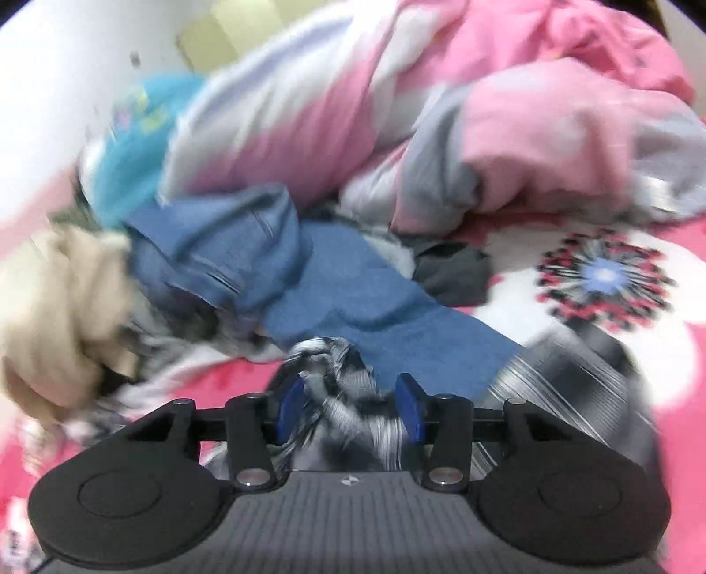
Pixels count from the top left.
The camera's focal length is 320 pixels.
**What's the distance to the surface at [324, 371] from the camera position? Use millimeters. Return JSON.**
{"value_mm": 226}

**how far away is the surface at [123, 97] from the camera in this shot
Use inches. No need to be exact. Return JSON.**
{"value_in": 18}

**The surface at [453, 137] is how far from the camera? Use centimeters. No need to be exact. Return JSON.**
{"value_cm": 23}

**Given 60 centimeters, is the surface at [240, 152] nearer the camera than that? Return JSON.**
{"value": true}

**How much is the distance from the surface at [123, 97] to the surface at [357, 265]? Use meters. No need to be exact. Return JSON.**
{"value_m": 0.63}

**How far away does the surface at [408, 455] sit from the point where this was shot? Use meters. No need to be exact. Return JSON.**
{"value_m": 0.18}

